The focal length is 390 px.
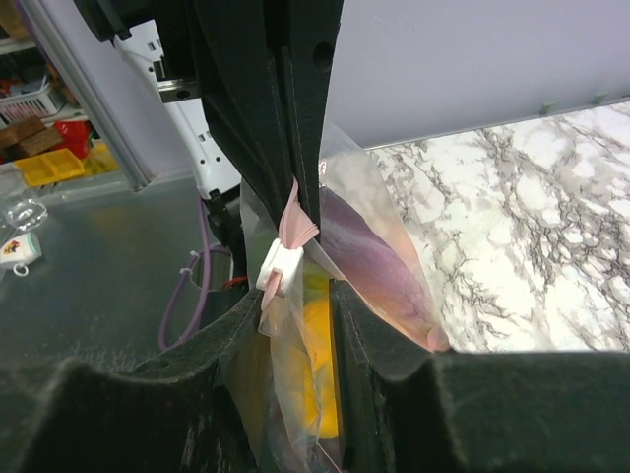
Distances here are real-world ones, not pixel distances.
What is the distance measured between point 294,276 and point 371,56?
654mm

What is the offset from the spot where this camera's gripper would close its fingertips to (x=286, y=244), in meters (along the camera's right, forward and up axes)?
(-0.003, -0.035, 0.018)

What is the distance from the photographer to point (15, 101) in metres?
2.022

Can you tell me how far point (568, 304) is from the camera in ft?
1.482

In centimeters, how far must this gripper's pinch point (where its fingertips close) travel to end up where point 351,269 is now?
7.1

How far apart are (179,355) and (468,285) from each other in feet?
1.546

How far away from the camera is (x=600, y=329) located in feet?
1.391

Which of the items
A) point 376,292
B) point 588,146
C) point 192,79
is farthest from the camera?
point 588,146

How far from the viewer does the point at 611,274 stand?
1.538 feet

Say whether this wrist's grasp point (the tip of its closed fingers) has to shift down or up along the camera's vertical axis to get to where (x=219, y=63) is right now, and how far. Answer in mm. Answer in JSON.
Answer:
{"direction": "up", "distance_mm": 76}

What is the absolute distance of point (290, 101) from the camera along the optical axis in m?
0.138

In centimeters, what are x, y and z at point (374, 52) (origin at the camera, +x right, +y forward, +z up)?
(9.7, 66.1, 32.1)

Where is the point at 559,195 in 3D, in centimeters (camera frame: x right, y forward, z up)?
(36.2, 57.3, 6.6)

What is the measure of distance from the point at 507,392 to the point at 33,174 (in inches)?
92.11

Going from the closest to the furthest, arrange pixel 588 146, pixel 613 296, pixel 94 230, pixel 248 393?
pixel 248 393 → pixel 613 296 → pixel 588 146 → pixel 94 230

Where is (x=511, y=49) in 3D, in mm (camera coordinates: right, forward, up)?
(345, 681, 338)

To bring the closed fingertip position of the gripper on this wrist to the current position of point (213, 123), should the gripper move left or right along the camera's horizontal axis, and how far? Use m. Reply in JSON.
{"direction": "left", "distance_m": 0.042}

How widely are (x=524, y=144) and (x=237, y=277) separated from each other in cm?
53.8

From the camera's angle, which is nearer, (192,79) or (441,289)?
(192,79)

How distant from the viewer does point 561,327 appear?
1.422 feet

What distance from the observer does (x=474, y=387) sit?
0.104ft

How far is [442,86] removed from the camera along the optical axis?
717mm

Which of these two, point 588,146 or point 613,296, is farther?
point 588,146

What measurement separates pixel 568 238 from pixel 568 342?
161 millimetres

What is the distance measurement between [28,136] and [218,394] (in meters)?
2.469

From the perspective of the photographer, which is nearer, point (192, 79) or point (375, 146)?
point (192, 79)

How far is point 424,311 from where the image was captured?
0.233m
